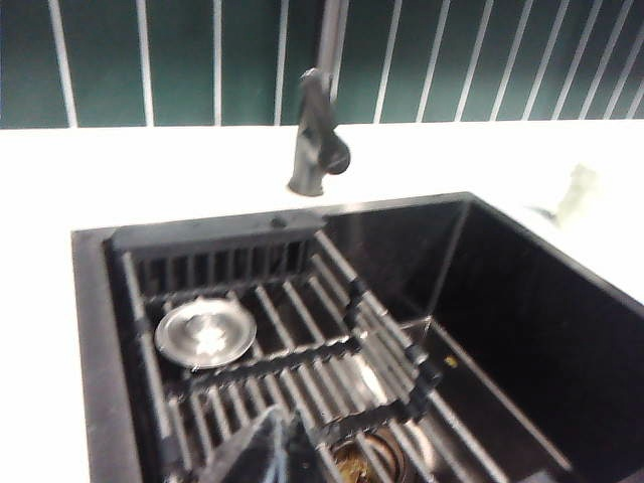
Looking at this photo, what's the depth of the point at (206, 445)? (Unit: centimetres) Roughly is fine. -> ~33 cm
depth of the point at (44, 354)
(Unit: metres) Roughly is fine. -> ~0.30 m
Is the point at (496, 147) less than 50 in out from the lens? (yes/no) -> yes
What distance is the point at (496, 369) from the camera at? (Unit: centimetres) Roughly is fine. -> ~61 cm
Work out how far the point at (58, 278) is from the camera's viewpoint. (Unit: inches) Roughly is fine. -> ~15 in
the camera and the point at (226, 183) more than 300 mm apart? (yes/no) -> yes
